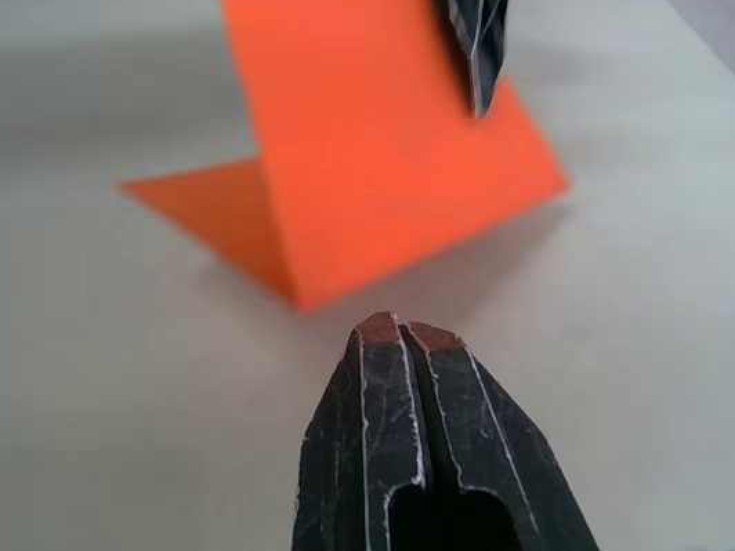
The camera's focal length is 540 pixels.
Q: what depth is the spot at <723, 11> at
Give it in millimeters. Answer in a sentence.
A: The spot at <723, 11> sits 294 mm from the camera.
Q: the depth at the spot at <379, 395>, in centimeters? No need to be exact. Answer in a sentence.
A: The estimated depth of the spot at <379, 395> from the camera is 7 cm.
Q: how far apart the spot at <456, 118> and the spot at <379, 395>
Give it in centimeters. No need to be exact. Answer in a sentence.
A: In the real scene, the spot at <456, 118> and the spot at <379, 395> are separated by 12 cm, point to point.
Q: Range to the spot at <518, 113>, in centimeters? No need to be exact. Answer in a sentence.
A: The spot at <518, 113> has a depth from the camera of 19 cm.
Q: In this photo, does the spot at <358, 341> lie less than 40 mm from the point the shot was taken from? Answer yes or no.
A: No
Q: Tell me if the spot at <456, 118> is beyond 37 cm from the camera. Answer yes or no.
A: No
